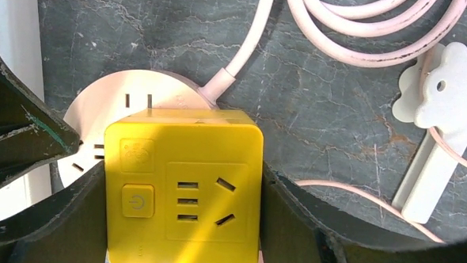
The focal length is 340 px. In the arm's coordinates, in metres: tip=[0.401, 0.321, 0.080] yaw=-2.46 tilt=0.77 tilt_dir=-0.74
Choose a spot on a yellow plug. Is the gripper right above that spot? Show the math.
Yellow plug: at (184, 153)
Where the gripper would land: (184, 167)
Error right in the picture ≈ 0.003 m
Error up in the picture ≈ 0.010 m
Picture right, in the arm's axes = (cos(yaw), sin(yaw)) = (cos(-2.46), sin(-2.46)) = (-0.777, -0.630)
Picture up, in the arm's axes = (-sin(yaw), cos(yaw)) = (0.630, -0.777)
Move = error right × picture right + error up × picture up = 0.003 × (-0.777, -0.630) + 0.010 × (0.630, -0.777) = (0.004, -0.010) m
Goal = tip + move = (0.401, 0.321) + (0.004, -0.010) = (0.405, 0.311) m
Length of the move = √(0.004² + (-0.010)²) = 0.011 m
Lined up (within 0.02 m)? 0.011 < 0.02, so yes
